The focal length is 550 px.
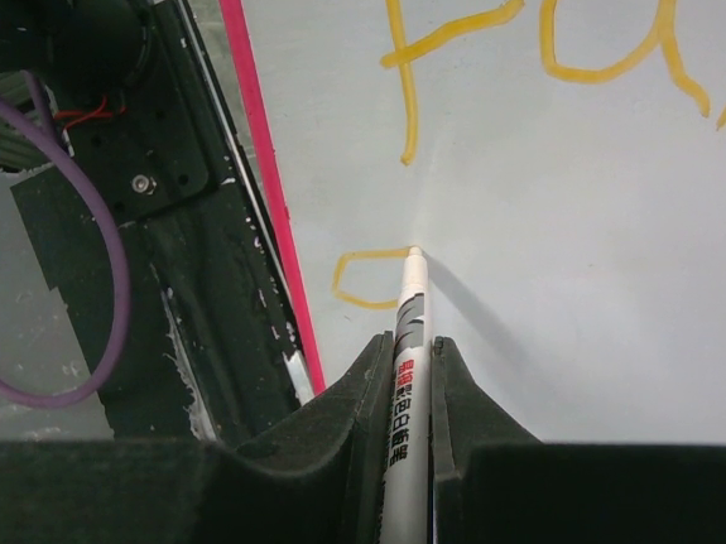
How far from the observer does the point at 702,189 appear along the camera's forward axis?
0.15 m

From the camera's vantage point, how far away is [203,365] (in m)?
0.32

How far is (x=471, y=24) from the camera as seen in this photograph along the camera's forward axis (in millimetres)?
129

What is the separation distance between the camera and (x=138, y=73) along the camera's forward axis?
0.32m

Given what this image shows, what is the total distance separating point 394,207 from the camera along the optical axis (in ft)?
0.55

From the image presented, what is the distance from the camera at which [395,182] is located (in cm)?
16.2

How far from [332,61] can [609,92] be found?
71mm

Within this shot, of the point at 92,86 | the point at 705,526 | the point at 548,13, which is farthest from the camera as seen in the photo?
the point at 92,86

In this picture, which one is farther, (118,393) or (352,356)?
(118,393)

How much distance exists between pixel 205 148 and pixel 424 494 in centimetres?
27.4

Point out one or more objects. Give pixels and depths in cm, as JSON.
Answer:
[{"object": "white marker", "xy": [408, 357], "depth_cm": 12.8}, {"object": "short curved yellow stroke", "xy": [375, 254], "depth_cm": 18.3}]

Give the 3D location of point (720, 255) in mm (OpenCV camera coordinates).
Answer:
(113, -5, 159)

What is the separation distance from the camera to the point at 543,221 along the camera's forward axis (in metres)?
0.16

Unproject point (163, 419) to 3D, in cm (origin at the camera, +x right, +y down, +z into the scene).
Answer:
(-11.0, 8.3, 32.1)

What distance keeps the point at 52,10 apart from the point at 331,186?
0.16m

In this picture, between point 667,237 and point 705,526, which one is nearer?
point 705,526

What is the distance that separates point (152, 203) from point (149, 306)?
0.06m

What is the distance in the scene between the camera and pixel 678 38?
122mm
